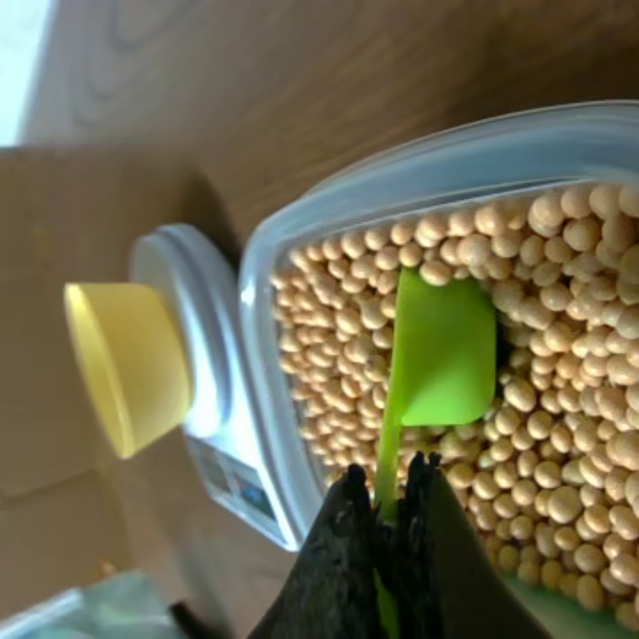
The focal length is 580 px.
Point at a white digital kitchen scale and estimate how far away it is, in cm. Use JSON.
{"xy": [249, 469], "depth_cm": 37.2}
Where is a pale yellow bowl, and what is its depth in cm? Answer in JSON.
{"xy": [126, 343], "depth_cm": 33.2}
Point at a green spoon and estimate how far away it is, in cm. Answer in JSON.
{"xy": [442, 370], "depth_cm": 12.6}
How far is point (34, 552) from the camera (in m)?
1.03
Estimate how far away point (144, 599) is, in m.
1.14
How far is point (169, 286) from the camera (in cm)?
35.0
